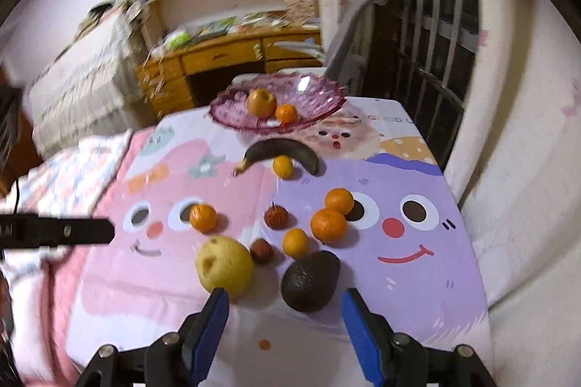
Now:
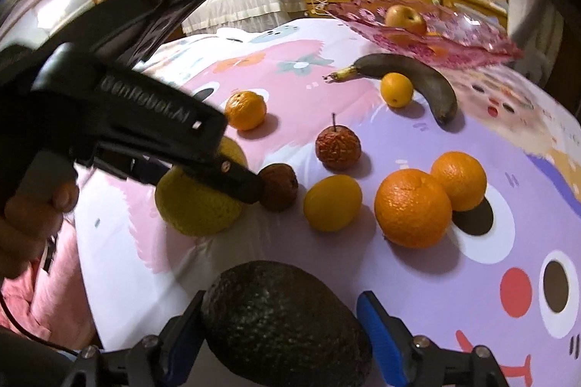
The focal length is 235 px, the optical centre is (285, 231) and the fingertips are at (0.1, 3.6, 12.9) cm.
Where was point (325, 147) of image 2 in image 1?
[273, 220]
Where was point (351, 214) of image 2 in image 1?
[306, 243]
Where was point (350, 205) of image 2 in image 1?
[304, 240]
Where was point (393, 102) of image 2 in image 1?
[285, 175]
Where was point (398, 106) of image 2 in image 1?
[288, 176]
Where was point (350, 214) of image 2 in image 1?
[305, 243]
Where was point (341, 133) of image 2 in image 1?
[277, 209]
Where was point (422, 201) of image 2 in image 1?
[333, 220]
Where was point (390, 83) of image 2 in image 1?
[279, 164]
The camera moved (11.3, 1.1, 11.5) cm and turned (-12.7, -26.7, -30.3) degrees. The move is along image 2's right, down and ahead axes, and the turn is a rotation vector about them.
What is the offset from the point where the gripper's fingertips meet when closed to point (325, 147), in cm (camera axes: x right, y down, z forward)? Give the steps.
Match in image 1: (273, 220)
Lens distortion: small
With the camera's turn undone = (273, 220) rotated by (12.7, 26.7, 30.3) degrees = (409, 191)
Parallax in x = 409 - 325 = 84 px
Pixels from centre = 409 - 285 = 124 px
Depth = (focal length * move right - pixels from centre * move ahead) / parallax = (235 * 11.3 - 124 * 11.5) / 84 = (2655.5 - 1426) / 84 = 1229.5 / 84 = 14.6 cm
Right of the camera ≈ 2.7 cm
Down from the camera ≈ -5.5 cm
Offset = (right, down, depth) - fingertips = (2.7, -5.5, 14.6) - (0.1, 3.6, 12.9) = (2.6, -9.1, 1.7) cm
Would closing now pinch that exact spot? no
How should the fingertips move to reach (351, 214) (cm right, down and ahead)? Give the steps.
Match in image 1: (306, 243)
Lens distortion: small
With the camera's turn undone = (306, 243) rotated by (12.7, 26.7, 30.3) degrees = (430, 233)
Parallax in x = 430 - 351 = 79 px
Pixels from centre = 430 - 285 = 145 px
Depth = (focal length * move right - pixels from centre * move ahead) / parallax = (235 * 11.3 - 145 * 11.5) / 79 = (2655.5 - 1667.5) / 79 = 988 / 79 = 12.5 cm
Right of the camera = (x - centre x) * depth / focal length = (351 - 285) * 12.5 / 235 = 3.5 cm
Down from the camera = (y - centre y) * depth / focal length = (214 - 231) * 12.5 / 235 = -0.9 cm
Offset = (right, down, depth) - fingertips = (3.5, -0.9, 12.5) - (0.1, 3.6, 12.9) = (3.4, -4.5, -0.4) cm
Would closing now pinch that exact spot? no
